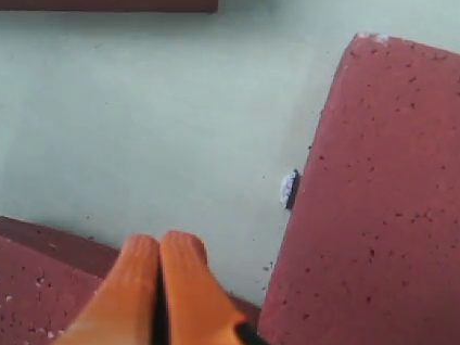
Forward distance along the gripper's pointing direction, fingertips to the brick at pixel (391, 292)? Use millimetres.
52 mm
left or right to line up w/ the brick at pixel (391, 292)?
right
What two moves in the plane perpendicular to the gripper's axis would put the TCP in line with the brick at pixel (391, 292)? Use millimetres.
right by 79 mm, down by 45 mm
